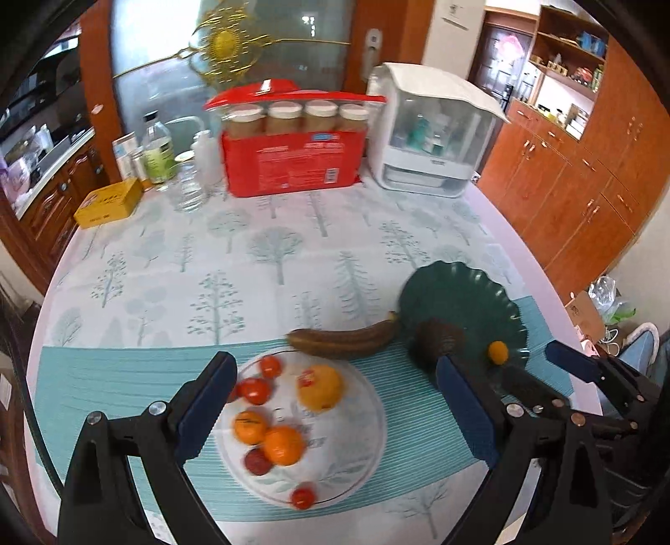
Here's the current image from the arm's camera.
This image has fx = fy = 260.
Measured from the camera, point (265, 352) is 31.4 centimeters away.
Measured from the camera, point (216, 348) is 30.7 centimeters away.
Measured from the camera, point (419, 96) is 36.8 centimeters away.
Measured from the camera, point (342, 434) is 26.3 centimeters away.
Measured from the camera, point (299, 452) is 22.2 centimeters away.
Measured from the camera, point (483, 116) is 40.6 centimeters away.
